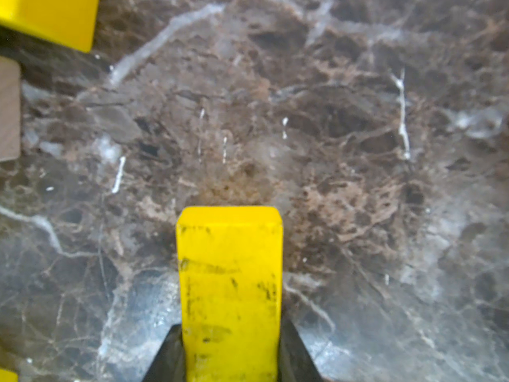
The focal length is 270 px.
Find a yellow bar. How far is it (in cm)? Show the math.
Pixel: (229, 239)
Edges: (182, 315), (280, 315)
Size in the image = 280 - 182 = 98 px
Physical size ≈ 2.9 cm
Depth = focal length * physical size / size in the image = 270 * 2.9 / 98 = 8.0 cm
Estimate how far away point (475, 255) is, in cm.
9.1
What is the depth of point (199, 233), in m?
0.074
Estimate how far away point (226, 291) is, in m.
0.077
